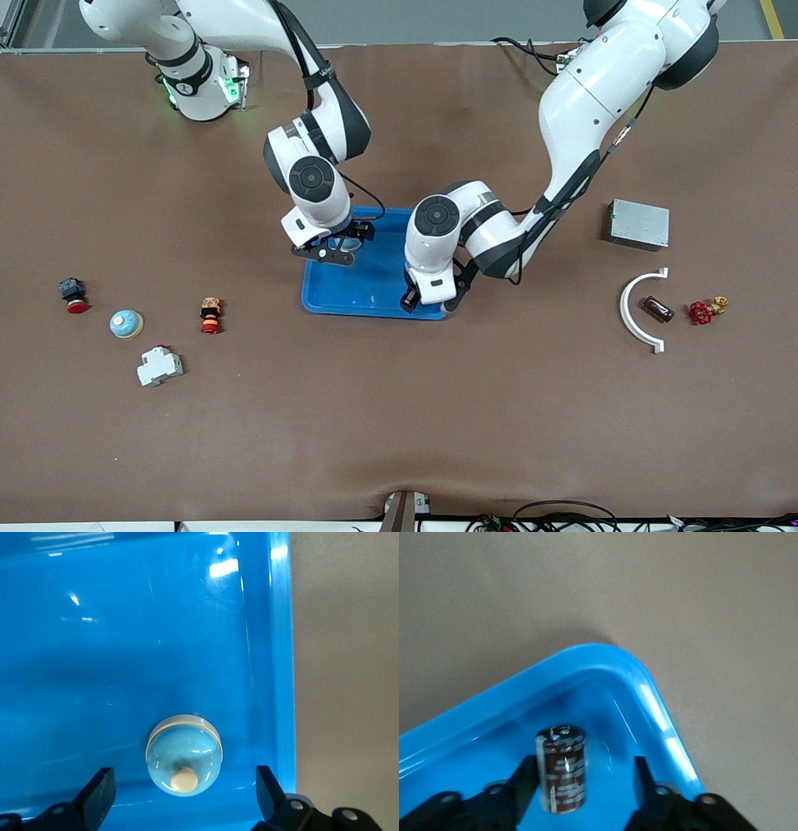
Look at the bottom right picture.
From the image, estimate how long the dark brown capacitor at pixel [562, 769] really is.
[A] 0.052 meters
[B] 0.087 meters
[A]
Before the grasp: does the dark brown capacitor at pixel [562, 769] fit within a 0.014 meters grip aperture?
[A] No
[B] Yes
[A]
Tell me how far into the scene the dark brown capacitor at pixel [562, 769] sits, measured from the camera.
[A] 0.298 meters
[B] 0.137 meters
[C] 0.648 meters
[D] 0.063 meters
[B]
